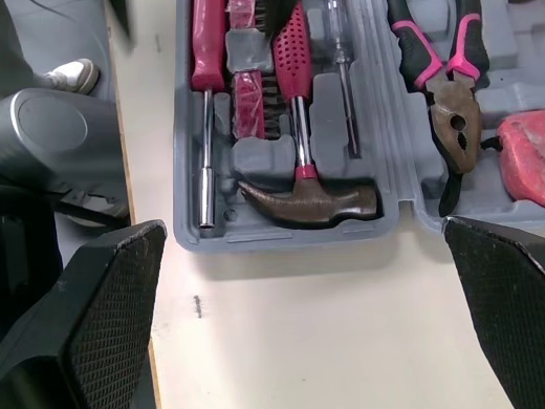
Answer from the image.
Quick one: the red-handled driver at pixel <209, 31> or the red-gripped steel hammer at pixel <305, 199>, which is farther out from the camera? The red-handled driver is deeper.
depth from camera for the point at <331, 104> 0.238 m.
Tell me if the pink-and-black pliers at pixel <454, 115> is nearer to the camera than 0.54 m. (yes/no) Yes
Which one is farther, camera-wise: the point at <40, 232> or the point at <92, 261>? That's the point at <40, 232>.
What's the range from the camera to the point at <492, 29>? 0.243 m, roughly.
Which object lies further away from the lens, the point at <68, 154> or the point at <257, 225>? That would be the point at <68, 154>.
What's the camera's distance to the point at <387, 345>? Somewhere near 0.207 m.
